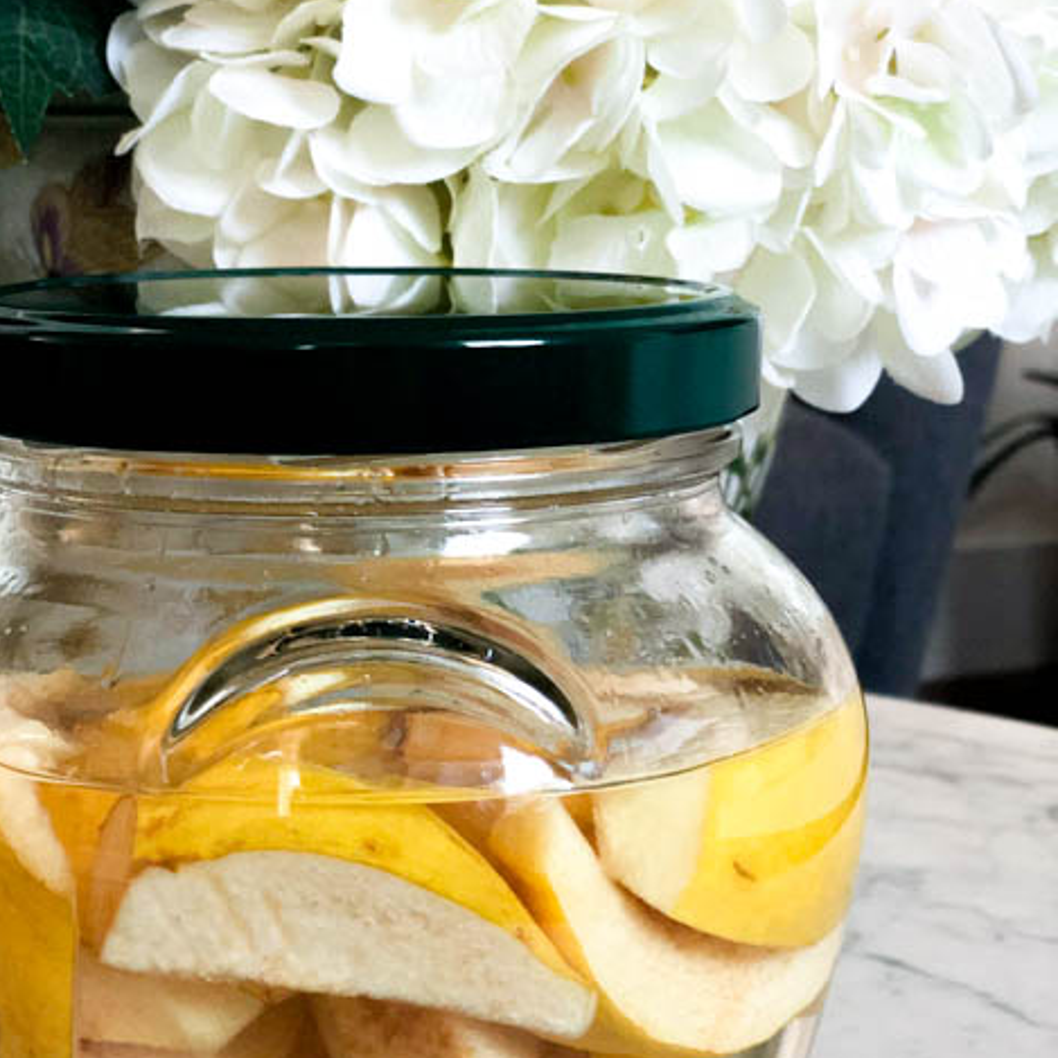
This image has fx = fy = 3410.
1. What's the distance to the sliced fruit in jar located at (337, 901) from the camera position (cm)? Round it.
37 cm
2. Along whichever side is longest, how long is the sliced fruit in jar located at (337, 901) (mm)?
52 mm
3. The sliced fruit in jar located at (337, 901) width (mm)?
22 mm
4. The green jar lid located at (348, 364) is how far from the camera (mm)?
357 mm
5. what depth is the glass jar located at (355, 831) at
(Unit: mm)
369 mm
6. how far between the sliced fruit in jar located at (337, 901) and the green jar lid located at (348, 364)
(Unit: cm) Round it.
6 cm
